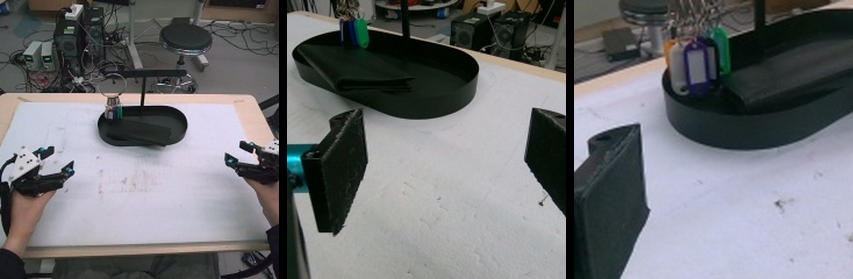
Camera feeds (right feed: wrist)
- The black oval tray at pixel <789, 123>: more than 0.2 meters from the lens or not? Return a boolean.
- True
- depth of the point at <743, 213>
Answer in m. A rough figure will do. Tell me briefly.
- 0.24 meters.
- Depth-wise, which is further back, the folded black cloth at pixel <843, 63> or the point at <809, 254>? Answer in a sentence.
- I think the folded black cloth at pixel <843, 63>.
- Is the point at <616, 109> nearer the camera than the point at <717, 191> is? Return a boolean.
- False
